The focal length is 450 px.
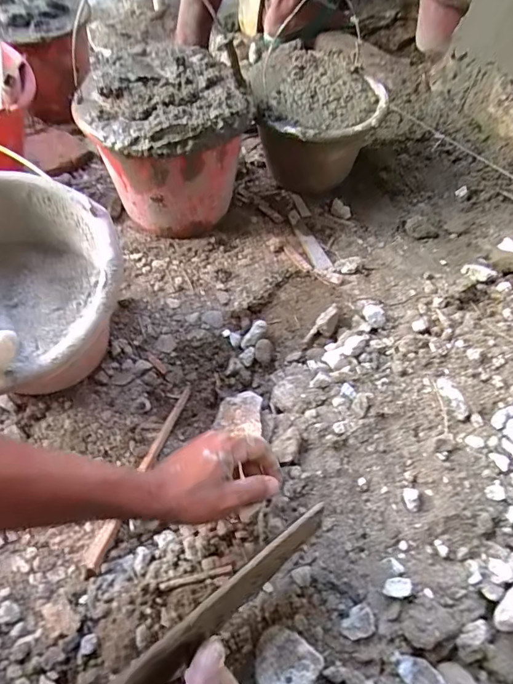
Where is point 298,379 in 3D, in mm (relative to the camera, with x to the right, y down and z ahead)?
(57, 51, 617)

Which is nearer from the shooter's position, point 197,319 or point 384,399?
point 384,399

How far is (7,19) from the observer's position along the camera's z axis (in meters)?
0.951

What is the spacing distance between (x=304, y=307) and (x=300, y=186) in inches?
11.45

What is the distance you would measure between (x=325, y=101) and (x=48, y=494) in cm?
75.0

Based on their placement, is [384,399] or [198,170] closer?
[384,399]

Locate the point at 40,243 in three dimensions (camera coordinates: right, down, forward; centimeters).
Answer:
(-30.2, -13.8, 62.9)

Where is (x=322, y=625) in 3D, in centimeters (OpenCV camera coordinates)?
(6.6, 28.4, 45.1)

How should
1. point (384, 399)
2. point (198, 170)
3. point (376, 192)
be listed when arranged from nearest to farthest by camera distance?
1. point (384, 399)
2. point (198, 170)
3. point (376, 192)

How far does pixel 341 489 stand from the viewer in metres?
0.535

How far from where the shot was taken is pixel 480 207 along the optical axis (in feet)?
2.903

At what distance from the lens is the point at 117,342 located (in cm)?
69.1

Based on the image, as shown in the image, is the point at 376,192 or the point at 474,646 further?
the point at 376,192

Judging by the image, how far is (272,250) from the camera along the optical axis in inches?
31.53

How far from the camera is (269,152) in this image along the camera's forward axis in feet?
2.704

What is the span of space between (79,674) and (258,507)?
23.6cm

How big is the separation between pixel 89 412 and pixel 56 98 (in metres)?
0.779

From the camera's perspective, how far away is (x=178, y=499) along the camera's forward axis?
40.1 centimetres

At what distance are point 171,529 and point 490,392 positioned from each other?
0.461m

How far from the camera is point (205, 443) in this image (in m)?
0.440

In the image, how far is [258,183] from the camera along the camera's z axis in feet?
3.031

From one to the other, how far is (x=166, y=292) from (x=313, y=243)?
0.905ft

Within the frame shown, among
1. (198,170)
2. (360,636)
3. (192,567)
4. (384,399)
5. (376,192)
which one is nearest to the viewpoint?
(360,636)
